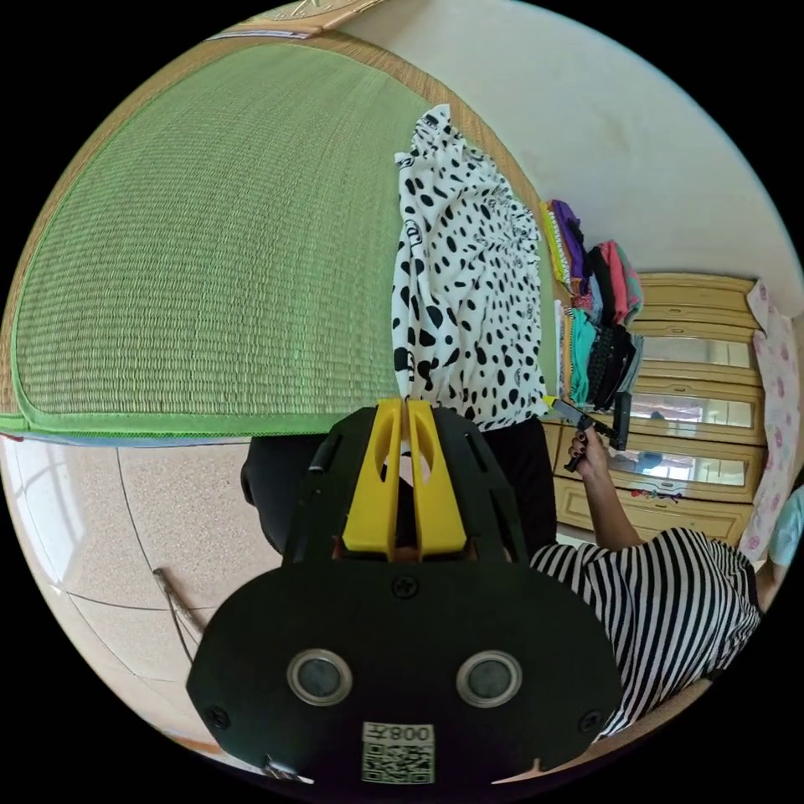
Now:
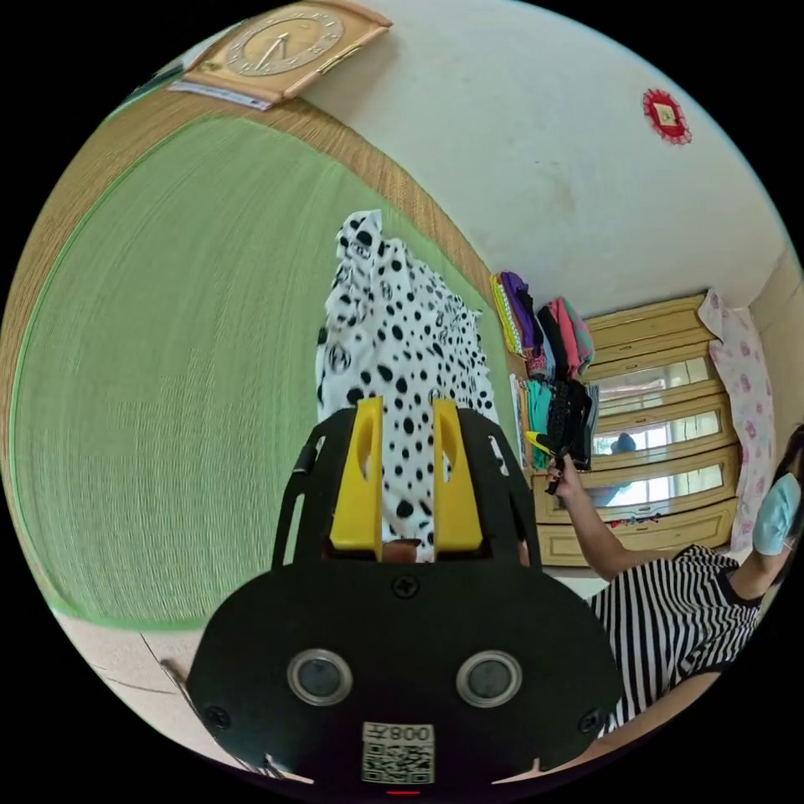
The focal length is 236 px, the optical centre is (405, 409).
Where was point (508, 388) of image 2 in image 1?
[552, 313]
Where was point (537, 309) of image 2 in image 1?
[587, 248]
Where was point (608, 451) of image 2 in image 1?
[641, 415]
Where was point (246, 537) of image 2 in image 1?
[241, 344]
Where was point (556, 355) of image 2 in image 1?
[604, 297]
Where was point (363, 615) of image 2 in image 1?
on the gripper
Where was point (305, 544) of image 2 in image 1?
on the gripper
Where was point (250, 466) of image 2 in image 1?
[265, 269]
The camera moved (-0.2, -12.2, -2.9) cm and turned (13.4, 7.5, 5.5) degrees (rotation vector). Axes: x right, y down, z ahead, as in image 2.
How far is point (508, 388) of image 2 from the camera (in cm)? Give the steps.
Same point in image 1: (552, 313)
Lens distortion: too large to triangulate
Depth by eye ≈ 83.0 cm
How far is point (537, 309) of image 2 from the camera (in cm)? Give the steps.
Same point in image 1: (587, 248)
Lens distortion: too large to triangulate
Depth by eye ≈ 121.8 cm
